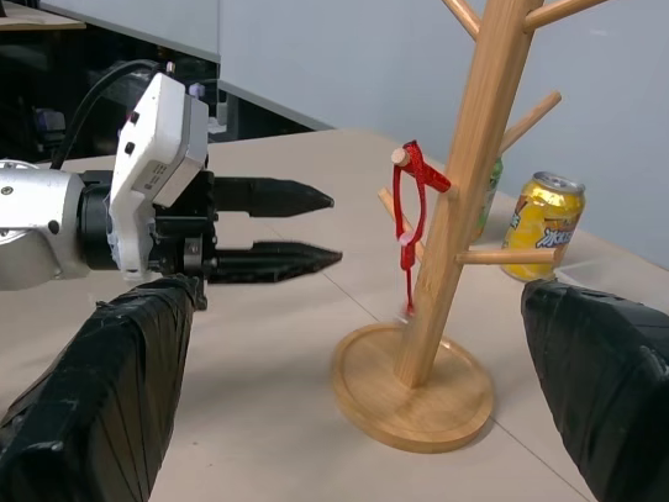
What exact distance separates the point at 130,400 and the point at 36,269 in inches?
8.59

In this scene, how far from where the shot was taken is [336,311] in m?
0.442

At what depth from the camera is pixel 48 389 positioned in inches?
2.34

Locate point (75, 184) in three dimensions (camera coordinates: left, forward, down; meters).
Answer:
(0.136, 0.248, -0.035)

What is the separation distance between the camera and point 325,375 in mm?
374

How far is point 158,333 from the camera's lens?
0.078 m

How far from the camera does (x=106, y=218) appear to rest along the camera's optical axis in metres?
0.242

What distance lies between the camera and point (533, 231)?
0.498 metres

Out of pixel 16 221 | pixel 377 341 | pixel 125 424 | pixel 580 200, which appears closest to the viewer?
pixel 125 424

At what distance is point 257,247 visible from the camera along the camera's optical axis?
271 millimetres

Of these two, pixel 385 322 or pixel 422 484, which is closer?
pixel 422 484

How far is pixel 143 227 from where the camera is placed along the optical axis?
0.757 ft

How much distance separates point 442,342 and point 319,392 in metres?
0.110

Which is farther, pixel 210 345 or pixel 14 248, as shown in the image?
pixel 210 345

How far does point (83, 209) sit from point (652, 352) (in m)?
0.252

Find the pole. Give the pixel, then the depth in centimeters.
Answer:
[464,167], 27.3 centimeters

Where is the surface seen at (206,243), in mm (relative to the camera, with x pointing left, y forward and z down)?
(65, 245, -4)

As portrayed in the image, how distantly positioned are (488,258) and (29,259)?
0.250m
